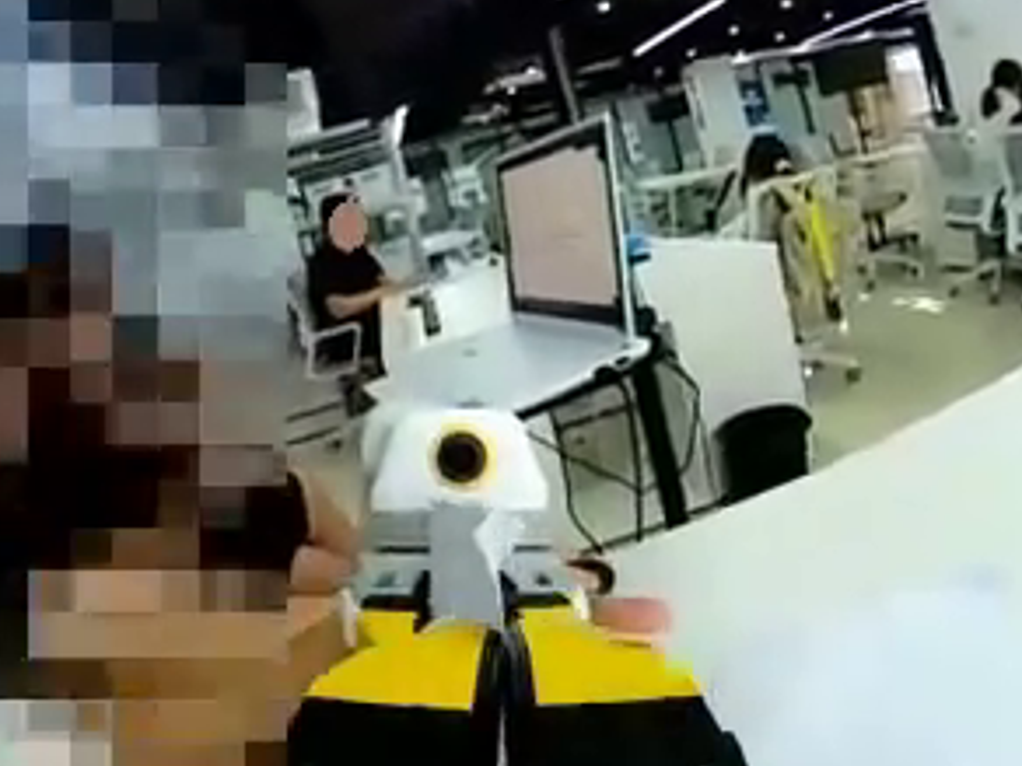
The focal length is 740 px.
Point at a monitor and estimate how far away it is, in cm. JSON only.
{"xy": [554, 187], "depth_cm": 88.4}
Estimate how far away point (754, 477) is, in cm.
198.2
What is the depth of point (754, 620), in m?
0.472
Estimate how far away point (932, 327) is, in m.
3.022
